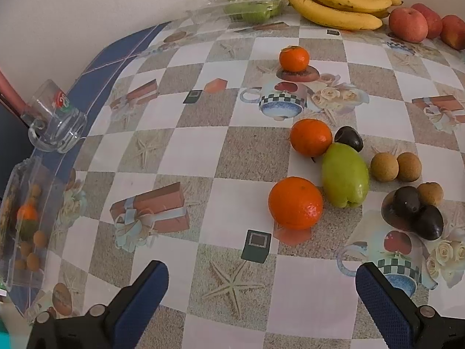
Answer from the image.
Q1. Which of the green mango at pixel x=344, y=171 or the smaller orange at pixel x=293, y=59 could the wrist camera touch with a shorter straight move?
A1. the green mango

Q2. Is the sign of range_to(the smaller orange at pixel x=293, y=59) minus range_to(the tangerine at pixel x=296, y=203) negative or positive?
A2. positive

